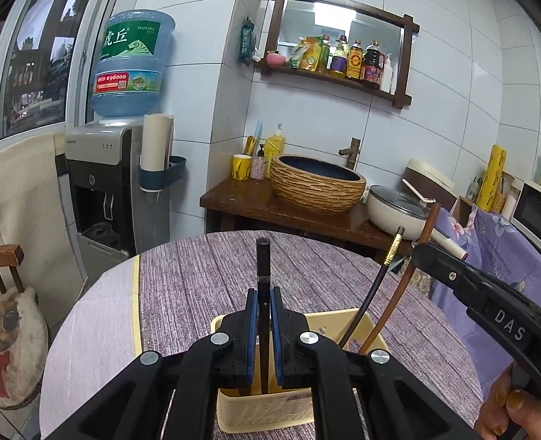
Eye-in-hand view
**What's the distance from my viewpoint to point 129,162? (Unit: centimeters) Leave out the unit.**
55.7

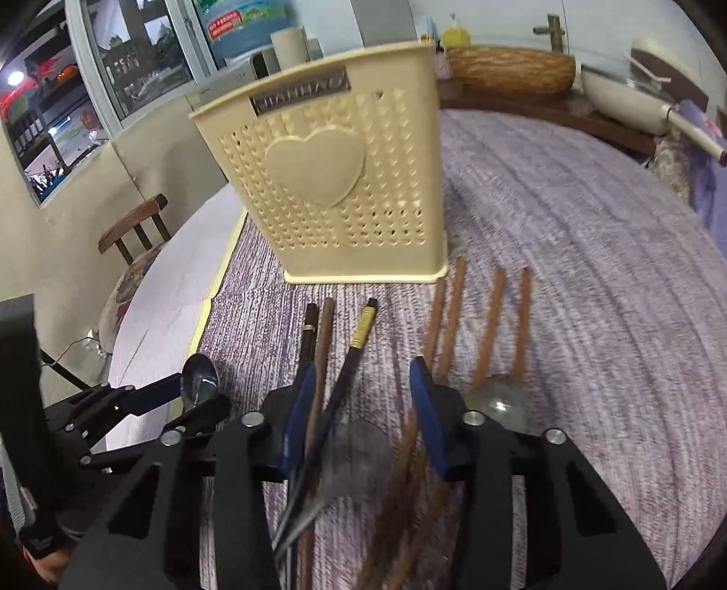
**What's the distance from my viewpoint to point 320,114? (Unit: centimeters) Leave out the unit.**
11.6

